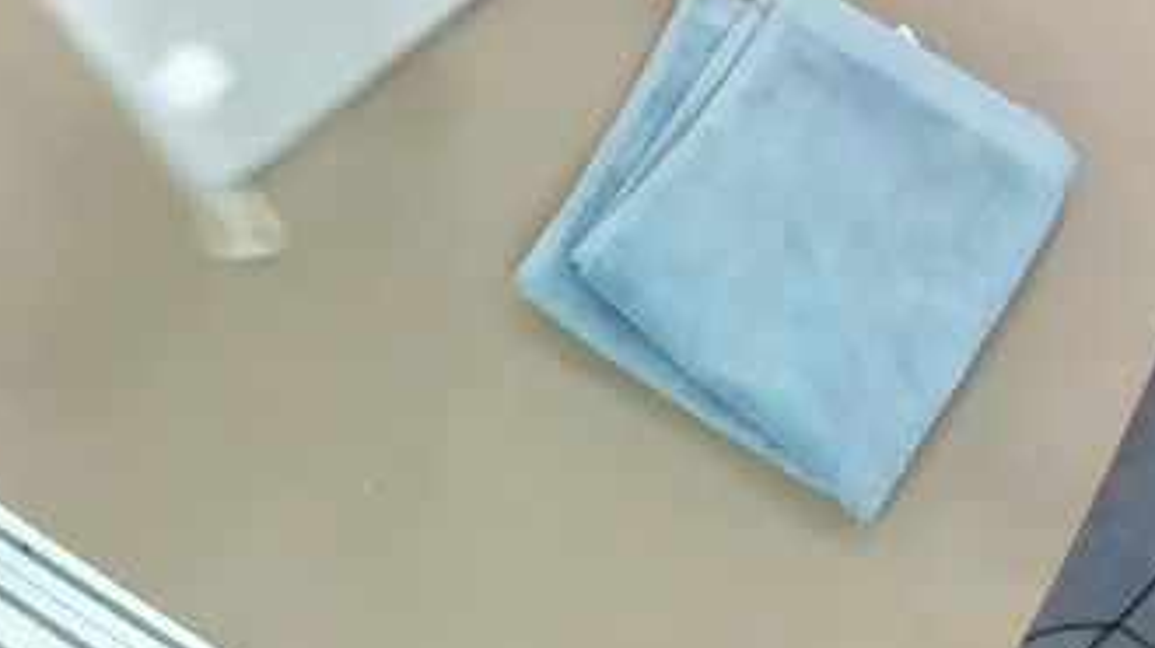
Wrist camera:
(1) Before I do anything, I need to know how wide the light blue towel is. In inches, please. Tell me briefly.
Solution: The light blue towel: about 6.9 inches.
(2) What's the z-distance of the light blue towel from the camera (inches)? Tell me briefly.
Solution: About 19.8 inches from the camera.
